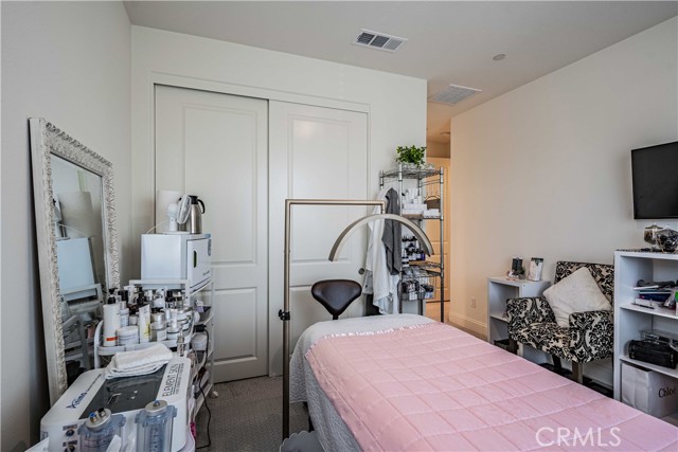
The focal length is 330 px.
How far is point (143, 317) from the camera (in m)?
1.436
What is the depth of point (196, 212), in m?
2.135
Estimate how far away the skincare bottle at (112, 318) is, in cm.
136.2
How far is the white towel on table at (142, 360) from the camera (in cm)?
121.5
